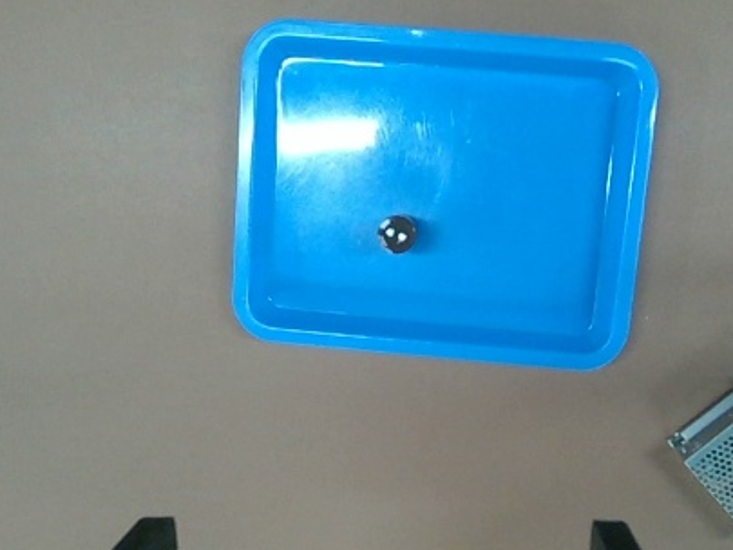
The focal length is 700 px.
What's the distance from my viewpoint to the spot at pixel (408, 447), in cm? roughly 63.2 cm
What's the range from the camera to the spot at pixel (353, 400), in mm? roughly 633 mm
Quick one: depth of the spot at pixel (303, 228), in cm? roughly 62.0 cm
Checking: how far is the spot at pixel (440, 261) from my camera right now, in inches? roughly 23.9 in
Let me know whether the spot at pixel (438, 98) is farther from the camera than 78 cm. no
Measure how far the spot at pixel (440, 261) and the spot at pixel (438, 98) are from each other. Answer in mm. roughly 137 mm
